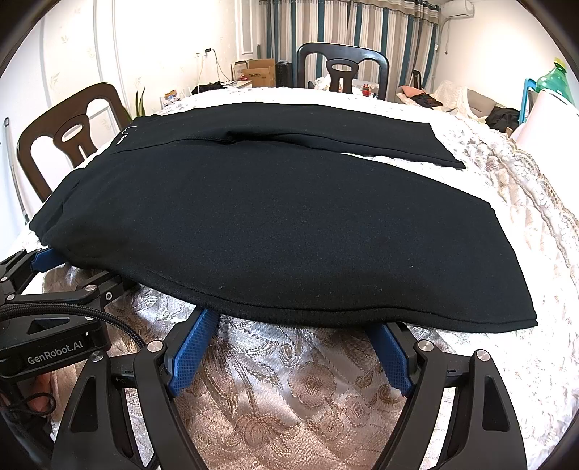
Q1. Between the point at x=435, y=388 and the point at x=408, y=118, which is nearer the lens?
A1. the point at x=435, y=388

Q2. What's the camera's distance to the point at x=236, y=63? Roughly is fine.
A2. ~2.41 meters

Q3. Which is the more faraway one, the point at x=183, y=206 or the point at x=392, y=114?
A3. the point at x=392, y=114

Q4. Quick one: the point at x=373, y=415 or the point at x=405, y=251, which is farther out from the camera?
A4. the point at x=405, y=251

Q5. Find the real distance, not the image one, between the point at x=236, y=63 and the point at x=183, y=206. Roughly is fine.
A5. ~3.54 meters

Q6. For the log: distance between the point at x=373, y=415 and the point at x=392, y=114? Roughly is fine.
A6. ~0.52 meters

